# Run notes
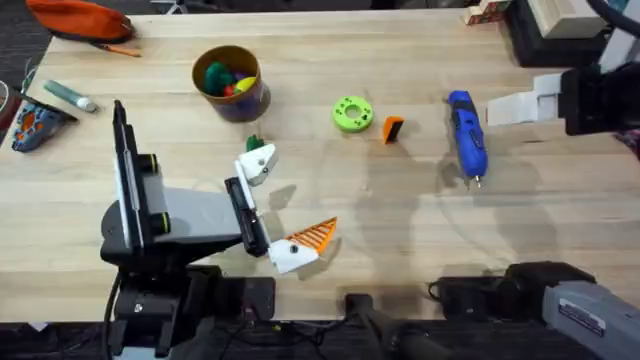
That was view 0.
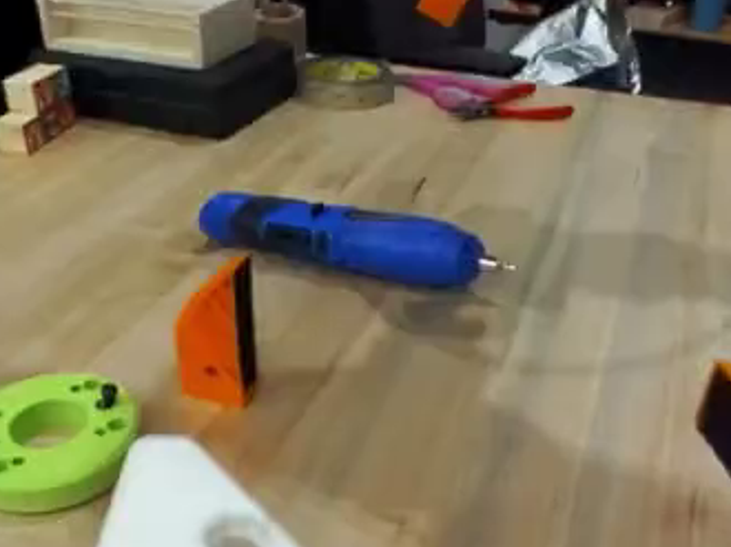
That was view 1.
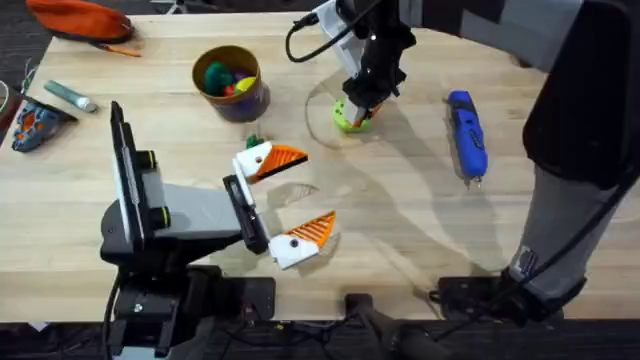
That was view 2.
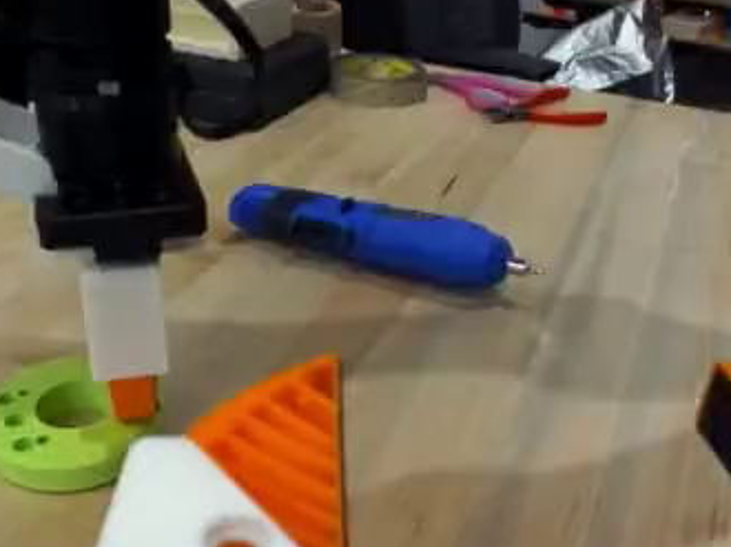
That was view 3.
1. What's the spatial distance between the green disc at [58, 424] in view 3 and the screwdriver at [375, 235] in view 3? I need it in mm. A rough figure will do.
approx 238mm
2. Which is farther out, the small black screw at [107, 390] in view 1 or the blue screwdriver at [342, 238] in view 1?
The more distant is the blue screwdriver.
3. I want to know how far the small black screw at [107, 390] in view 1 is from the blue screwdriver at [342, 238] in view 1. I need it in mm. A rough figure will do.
The distance is about 201mm.
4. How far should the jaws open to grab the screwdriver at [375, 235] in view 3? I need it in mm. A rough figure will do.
That'd be about 45mm.
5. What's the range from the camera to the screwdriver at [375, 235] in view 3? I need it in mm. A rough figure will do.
That's 542mm.
